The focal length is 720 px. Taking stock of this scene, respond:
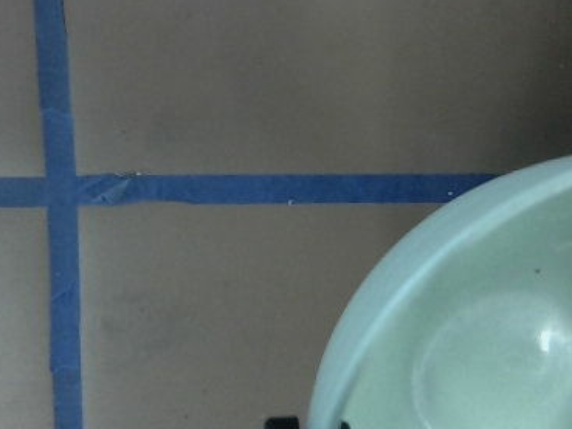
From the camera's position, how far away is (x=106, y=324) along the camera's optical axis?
0.808ft

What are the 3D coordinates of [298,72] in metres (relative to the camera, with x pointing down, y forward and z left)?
(-0.047, 0.238, -0.004)

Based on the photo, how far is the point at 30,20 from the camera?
22.7cm

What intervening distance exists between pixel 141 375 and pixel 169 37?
4.56 inches

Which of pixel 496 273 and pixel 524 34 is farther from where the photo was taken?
pixel 524 34

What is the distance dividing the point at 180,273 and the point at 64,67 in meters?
0.078

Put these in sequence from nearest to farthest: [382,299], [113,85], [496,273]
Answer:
[382,299] < [496,273] < [113,85]

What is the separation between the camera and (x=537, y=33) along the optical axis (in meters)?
0.243

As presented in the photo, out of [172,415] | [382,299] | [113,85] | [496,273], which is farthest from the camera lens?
[172,415]

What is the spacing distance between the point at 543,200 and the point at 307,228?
0.321 feet

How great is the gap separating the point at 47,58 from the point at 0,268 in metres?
0.072

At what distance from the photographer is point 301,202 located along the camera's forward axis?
24.5 cm

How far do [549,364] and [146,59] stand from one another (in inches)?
5.98

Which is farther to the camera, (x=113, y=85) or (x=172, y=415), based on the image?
(x=172, y=415)

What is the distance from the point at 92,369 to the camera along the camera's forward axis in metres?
0.249

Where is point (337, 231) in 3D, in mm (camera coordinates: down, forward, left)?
(6, 248, -17)

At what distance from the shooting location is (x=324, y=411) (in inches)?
5.91

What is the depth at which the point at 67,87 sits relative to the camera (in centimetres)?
23.2

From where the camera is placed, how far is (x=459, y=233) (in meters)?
0.164

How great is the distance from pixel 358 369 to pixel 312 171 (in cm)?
10.1

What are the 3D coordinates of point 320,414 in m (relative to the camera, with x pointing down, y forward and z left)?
(0.041, 0.151, -0.007)

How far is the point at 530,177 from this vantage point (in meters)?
0.169

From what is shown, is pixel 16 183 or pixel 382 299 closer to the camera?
pixel 382 299
